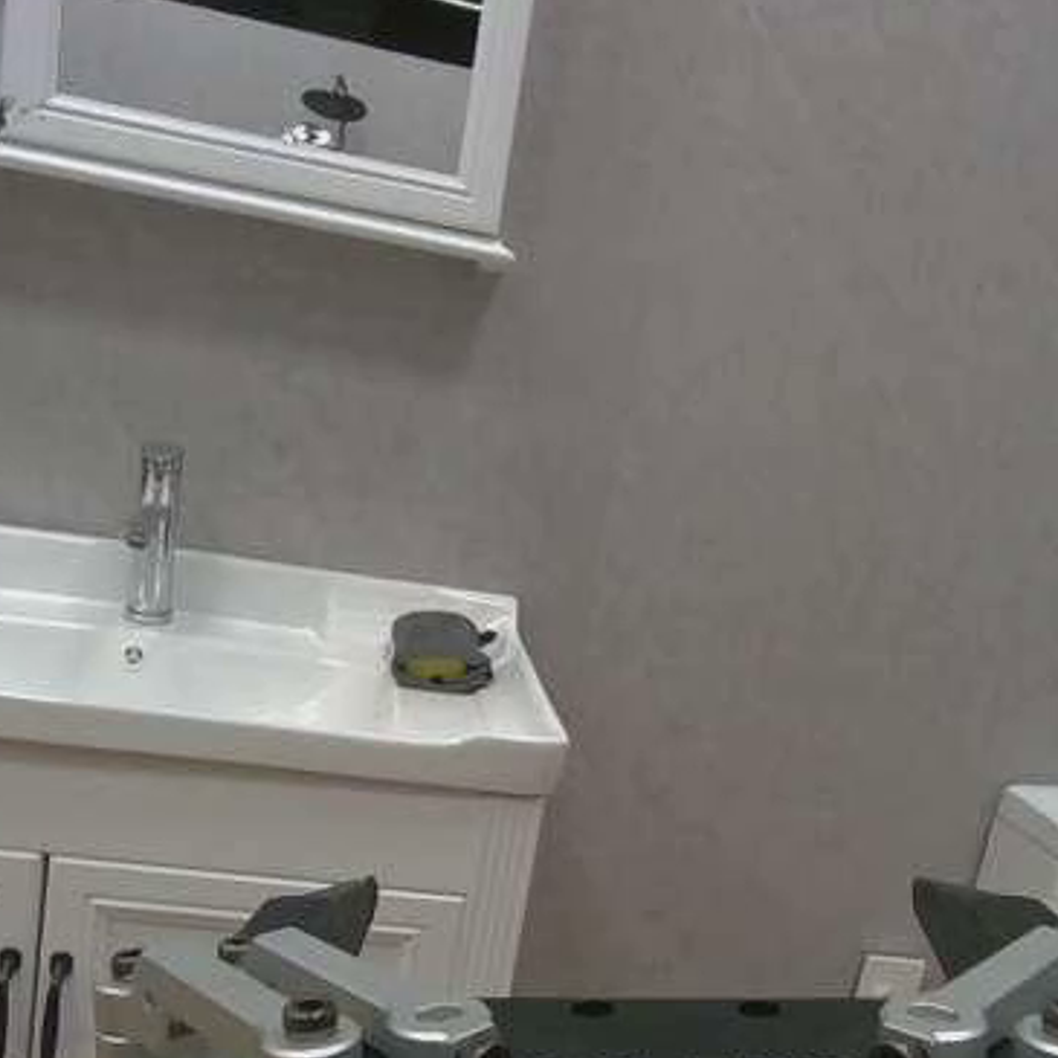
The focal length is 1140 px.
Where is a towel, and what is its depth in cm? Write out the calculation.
Pixel: (442, 650)
Edge pixels: (393, 647), (488, 655)
Size in the image = √((488 − 393)² + (655 − 647)²) = 95 px
True size ≈ 9.9 cm
Depth = focal length × true size / size in the image = 1140 × 9.9 / 95 = 118.8 cm
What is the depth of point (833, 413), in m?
1.363
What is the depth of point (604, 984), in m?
1.508
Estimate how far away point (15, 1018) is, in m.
0.906
